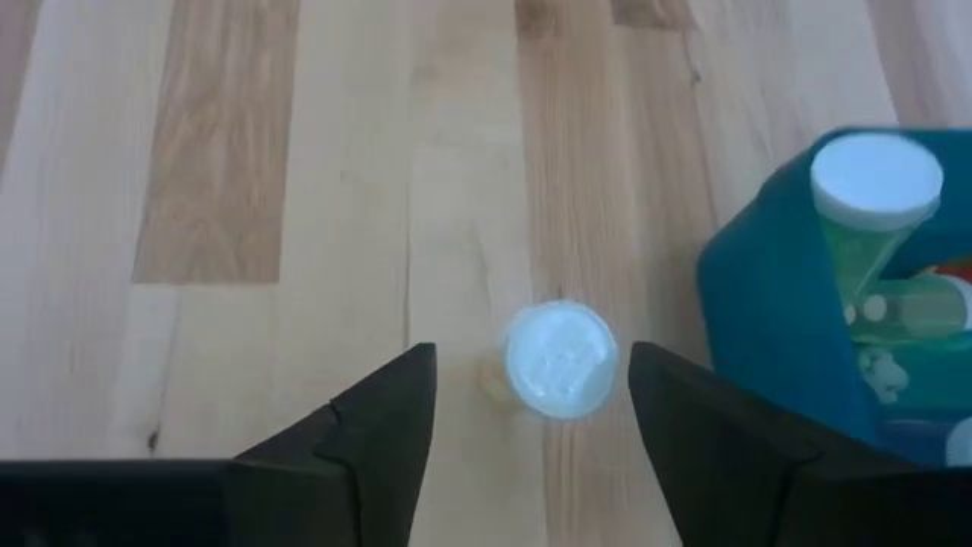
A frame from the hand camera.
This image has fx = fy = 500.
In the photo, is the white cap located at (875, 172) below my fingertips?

No.

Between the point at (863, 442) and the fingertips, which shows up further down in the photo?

The point at (863, 442).

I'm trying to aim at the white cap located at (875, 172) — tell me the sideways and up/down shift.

Right: 85 millimetres, up: 37 millimetres.

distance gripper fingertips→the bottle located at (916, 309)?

164 millimetres.

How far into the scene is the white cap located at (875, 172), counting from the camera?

122 millimetres.

